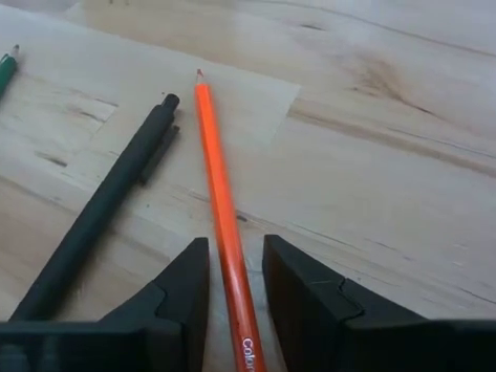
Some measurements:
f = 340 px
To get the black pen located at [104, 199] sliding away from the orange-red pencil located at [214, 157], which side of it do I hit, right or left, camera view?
Right.
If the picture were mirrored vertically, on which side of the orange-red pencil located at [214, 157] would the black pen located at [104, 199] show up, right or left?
Left.
